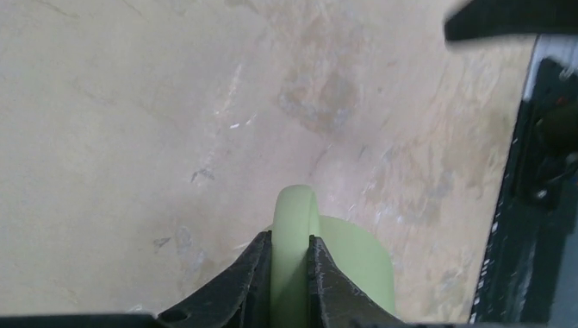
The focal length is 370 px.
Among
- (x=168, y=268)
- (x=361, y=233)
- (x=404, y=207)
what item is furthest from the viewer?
(x=404, y=207)

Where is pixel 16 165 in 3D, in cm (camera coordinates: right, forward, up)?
(-21.9, 30.9, -0.1)

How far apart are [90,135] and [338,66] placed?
0.248 metres

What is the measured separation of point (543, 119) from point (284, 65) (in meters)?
0.340

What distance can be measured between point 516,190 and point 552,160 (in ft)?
0.219

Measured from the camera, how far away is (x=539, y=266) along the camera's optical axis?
17.10 inches

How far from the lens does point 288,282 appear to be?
11.4 cm

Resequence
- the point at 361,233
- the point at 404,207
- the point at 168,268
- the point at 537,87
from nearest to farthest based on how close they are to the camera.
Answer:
the point at 361,233, the point at 168,268, the point at 404,207, the point at 537,87

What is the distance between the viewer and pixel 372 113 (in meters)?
0.404

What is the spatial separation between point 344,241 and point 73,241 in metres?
0.256

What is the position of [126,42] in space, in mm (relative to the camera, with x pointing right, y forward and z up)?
(-145, 344, 108)

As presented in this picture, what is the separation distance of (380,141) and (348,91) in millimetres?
64

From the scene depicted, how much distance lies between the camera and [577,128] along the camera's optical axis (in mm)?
409

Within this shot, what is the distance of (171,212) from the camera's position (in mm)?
336

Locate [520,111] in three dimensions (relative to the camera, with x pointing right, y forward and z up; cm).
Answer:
(30.0, 46.3, 6.8)

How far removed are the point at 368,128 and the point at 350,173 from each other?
55 millimetres

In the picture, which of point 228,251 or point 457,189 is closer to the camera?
point 228,251

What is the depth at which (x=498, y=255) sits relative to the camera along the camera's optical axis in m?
0.425

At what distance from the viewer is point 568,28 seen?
5.48 inches

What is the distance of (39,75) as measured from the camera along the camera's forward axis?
1.056 ft

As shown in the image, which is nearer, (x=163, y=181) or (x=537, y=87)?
(x=163, y=181)

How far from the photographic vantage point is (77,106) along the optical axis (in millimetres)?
327

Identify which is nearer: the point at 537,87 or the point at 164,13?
the point at 164,13
